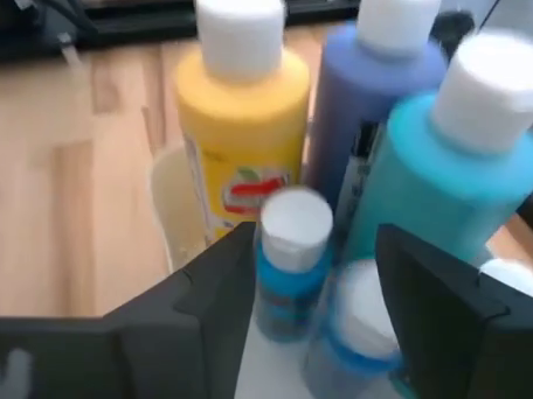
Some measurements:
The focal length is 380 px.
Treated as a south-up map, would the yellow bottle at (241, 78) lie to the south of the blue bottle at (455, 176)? Yes
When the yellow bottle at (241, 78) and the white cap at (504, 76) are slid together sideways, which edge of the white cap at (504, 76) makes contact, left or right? Left
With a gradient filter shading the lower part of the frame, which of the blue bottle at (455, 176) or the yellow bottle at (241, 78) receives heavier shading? The blue bottle
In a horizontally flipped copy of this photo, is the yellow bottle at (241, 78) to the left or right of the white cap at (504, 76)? Right
